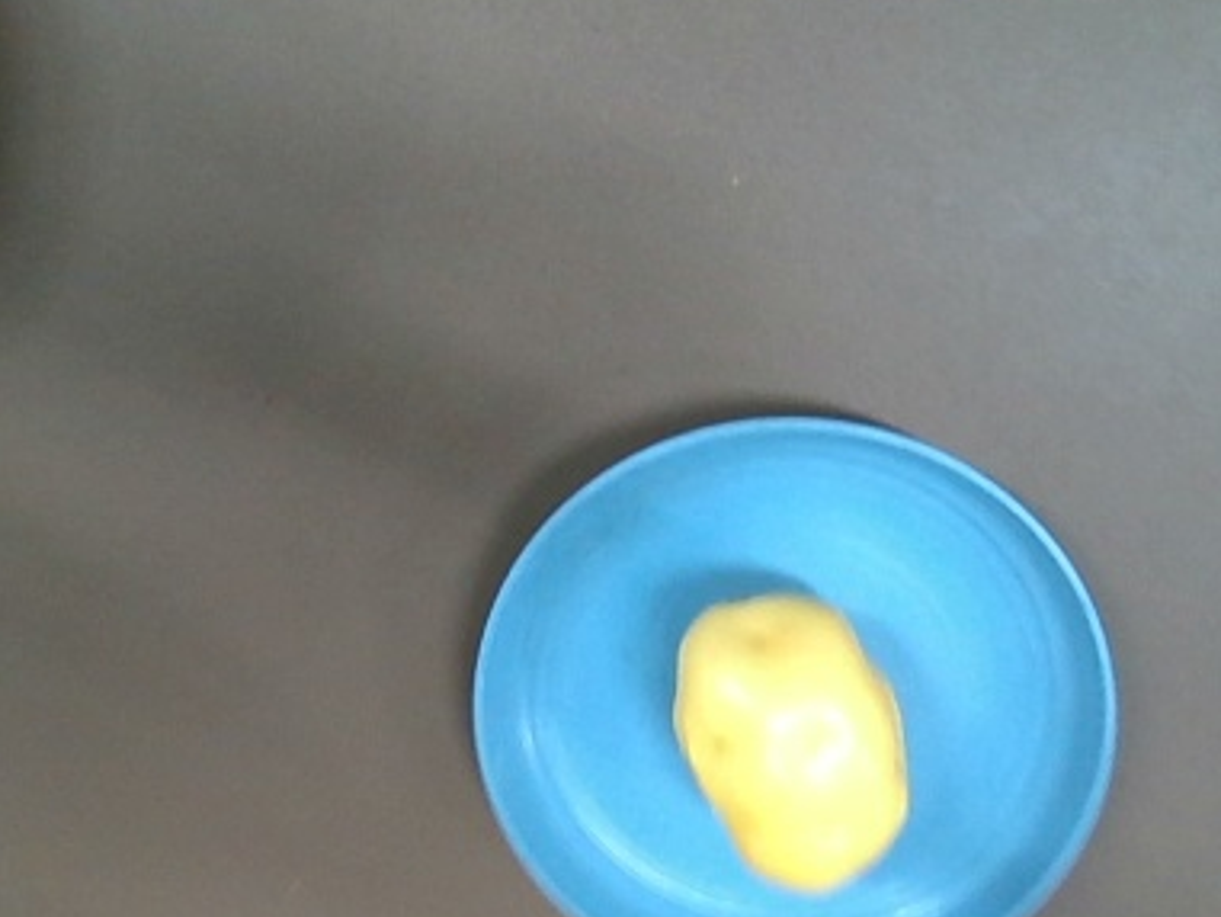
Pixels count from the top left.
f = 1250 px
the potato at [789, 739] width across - 6.2 centimeters
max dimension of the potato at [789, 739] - 9.0 centimeters
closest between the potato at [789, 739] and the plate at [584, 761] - the potato
